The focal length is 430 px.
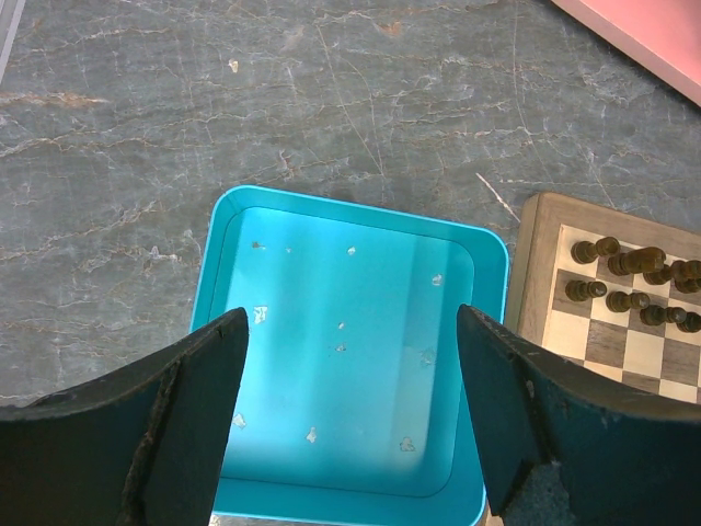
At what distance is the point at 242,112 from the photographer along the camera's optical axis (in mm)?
313

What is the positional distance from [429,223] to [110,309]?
0.717ft

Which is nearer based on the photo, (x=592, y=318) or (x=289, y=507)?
(x=289, y=507)

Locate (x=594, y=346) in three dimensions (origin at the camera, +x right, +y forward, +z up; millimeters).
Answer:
(168, 302, -59)

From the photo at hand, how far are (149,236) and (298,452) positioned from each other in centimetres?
17.9

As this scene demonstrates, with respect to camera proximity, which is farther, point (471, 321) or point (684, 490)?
point (471, 321)

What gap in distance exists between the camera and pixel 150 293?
0.949 ft

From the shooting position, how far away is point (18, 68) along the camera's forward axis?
294mm

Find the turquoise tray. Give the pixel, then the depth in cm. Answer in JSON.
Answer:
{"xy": [263, 247], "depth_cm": 30.1}

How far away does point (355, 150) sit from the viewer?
12.65 inches

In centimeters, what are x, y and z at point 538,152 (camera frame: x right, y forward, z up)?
(14.5, 34.2, 8.9)

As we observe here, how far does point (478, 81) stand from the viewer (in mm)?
343

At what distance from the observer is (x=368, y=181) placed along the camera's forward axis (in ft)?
1.05

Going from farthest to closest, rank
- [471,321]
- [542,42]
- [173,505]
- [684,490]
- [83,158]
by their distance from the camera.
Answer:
[542,42]
[83,158]
[471,321]
[173,505]
[684,490]

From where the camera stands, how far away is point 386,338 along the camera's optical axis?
0.31 meters

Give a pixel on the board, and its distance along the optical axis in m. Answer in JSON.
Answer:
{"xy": [613, 329], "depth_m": 0.306}

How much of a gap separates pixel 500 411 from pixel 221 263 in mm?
234

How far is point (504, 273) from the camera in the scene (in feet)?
0.87

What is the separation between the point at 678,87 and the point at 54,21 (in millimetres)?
482
